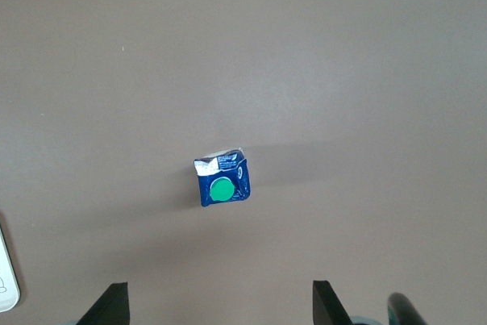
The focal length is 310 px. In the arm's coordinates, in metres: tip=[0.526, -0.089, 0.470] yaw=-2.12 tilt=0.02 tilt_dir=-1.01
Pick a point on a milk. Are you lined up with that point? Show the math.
Milk: pixel (222, 181)
Spot straight below the gripper: (229, 197)
Error right in the picture ≈ -0.009 m
Error up in the picture ≈ 0.022 m
Picture right, in the arm's axes = (cos(yaw), sin(yaw)) = (cos(-2.12), sin(-2.12)) = (-0.522, -0.853)
Picture up, in the arm's axes = (-sin(yaw), cos(yaw)) = (0.853, -0.522)
Move = error right * picture right + error up * picture up = -0.009 * (-0.522, -0.853) + 0.022 * (0.853, -0.522) = (0.023, -0.004) m
Goal = tip + move = (0.526, -0.089) + (0.023, -0.004) = (0.549, -0.093) m
Length of the move = sqrt(0.023^2 + (-0.004)^2) = 0.023 m
Lined up (within 0.02 m)? 0.023 >= 0.02, so no
